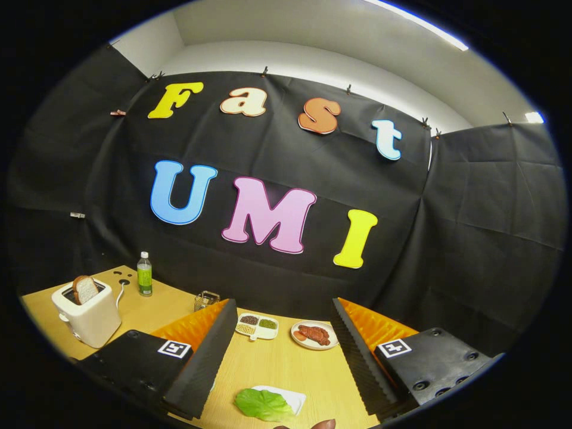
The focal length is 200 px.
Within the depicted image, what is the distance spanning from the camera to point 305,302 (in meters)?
0.80

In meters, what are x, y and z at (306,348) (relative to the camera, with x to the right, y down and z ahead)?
(0.067, 0.509, 0.501)

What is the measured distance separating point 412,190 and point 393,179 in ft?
0.45

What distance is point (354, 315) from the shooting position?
10.6cm

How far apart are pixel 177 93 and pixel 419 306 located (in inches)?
72.76

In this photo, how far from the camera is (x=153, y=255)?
75.8cm

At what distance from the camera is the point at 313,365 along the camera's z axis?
1.335 feet

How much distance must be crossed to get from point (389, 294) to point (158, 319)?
1.01 m

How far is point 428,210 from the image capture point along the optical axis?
80.6 cm

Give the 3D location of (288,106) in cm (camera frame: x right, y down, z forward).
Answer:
(0.8, -60.0, 80.8)

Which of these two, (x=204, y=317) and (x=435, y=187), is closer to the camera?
(x=204, y=317)

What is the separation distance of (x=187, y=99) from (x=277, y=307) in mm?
1302

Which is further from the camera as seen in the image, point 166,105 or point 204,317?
point 166,105

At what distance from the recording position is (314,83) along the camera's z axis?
2.712ft

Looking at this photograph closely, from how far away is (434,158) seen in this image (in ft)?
2.73

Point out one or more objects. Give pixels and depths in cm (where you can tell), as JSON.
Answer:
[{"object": "bread slice", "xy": [85, 289]}, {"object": "bottle", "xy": [144, 274], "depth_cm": 56.9}, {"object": "meat plate", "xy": [314, 335], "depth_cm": 55.7}, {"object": "divided dish", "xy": [257, 325], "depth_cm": 58.6}, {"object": "white tray", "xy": [288, 395]}, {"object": "leafy greens", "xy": [263, 403]}]

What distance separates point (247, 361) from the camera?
1.283 ft
